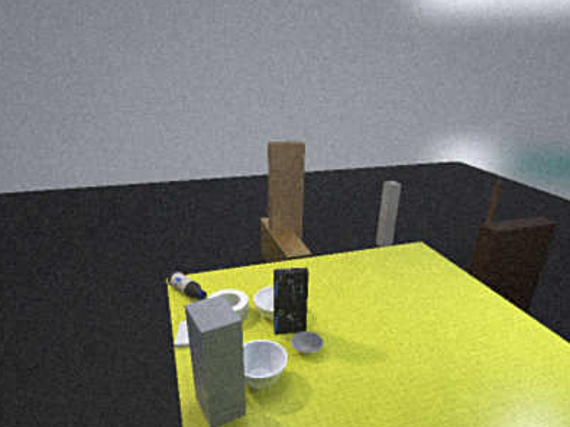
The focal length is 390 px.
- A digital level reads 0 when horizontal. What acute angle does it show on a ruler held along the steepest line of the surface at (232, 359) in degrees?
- roughly 90°
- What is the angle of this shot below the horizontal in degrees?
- roughly 21°
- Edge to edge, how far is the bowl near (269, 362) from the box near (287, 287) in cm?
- roughly 9.8 centimeters
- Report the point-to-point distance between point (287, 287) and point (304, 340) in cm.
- roughly 15.5 centimeters
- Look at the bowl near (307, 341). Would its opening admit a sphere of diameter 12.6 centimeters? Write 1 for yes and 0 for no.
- 0
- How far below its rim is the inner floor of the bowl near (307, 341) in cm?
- roughly 1.9 centimeters
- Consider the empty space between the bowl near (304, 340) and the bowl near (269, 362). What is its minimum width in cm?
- roughly 6.1 centimeters
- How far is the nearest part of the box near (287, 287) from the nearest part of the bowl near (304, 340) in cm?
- roughly 2.2 centimeters
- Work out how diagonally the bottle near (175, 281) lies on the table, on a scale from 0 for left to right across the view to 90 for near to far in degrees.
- roughly 42°
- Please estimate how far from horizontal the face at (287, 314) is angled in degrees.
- roughly 90°
